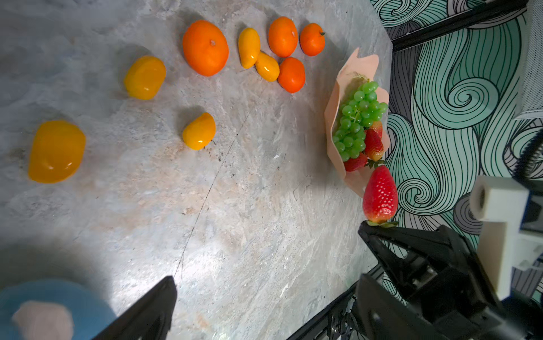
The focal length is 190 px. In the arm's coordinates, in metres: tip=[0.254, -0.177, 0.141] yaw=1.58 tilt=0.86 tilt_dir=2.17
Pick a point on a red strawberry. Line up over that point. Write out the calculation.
Red strawberry: at (379, 203)
Going straight down, the gripper lands at: (176, 224)
Offset right in the image ≈ 0.148 m
Offset up in the image ≈ 0.019 m
Image right, in the arm's axes = (cos(yaw), sin(yaw)) = (cos(1.58), sin(1.58)) = (-0.009, 1.000)
Image up, in the arm's axes = (-sin(yaw), cos(yaw)) = (-1.000, -0.009)
Move = offset right · image right + offset up · image up = 0.148 · (-0.009, 1.000) + 0.019 · (-1.000, -0.009) = (-0.020, 0.148) m
Goal = tip + move = (0.254, -0.177) + (-0.020, 0.148) = (0.234, -0.029) m
Distance to move = √((-0.020)² + 0.148²) = 0.149 m
Lined up already (within 0.02 m)? 0.149 ≥ 0.02, so no
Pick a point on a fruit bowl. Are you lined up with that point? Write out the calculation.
Fruit bowl: at (359, 66)
Going straight down, the gripper lands at: (176, 224)
Offset right in the image ≈ 0.311 m
Offset up in the image ≈ 0.228 m
Image right, in the arm's axes = (cos(yaw), sin(yaw)) = (cos(1.58), sin(1.58)) = (-0.009, 1.000)
Image up, in the arm's axes = (-sin(yaw), cos(yaw)) = (-1.000, -0.009)
Move = offset right · image right + offset up · image up = 0.311 · (-0.009, 1.000) + 0.228 · (-1.000, -0.009) = (-0.231, 0.309) m
Goal = tip + move = (0.254, -0.177) + (-0.231, 0.309) = (0.023, 0.132) m
Distance to move = √((-0.231)² + 0.309²) = 0.386 m
Lined up (within 0.02 m)? 0.386 ≥ 0.02, so no
